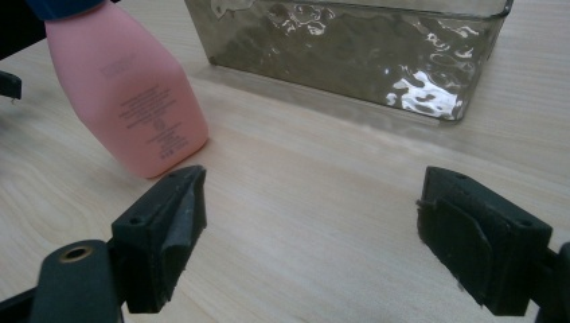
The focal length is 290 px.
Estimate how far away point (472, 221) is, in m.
0.073
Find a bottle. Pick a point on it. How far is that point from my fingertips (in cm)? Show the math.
Where the fingertips would meet: pixel (307, 183), depth ≈ 11.2 cm
Bottle: pixel (121, 77), depth ≈ 16.6 cm
Ahead = object depth - fingertip depth = 16.6 - 11.2 = 5.4 cm
Right of the fingertips ≈ -10.2 cm
Down from the fingertips ≈ -5.7 cm
Total distance = sqrt(ahead^2 + right^2 + down^2) = sqrt(5.4^2 + (-10.2)^2 + (-5.7)^2) = 12.9 cm
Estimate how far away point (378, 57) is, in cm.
20.3
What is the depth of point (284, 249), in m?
0.163
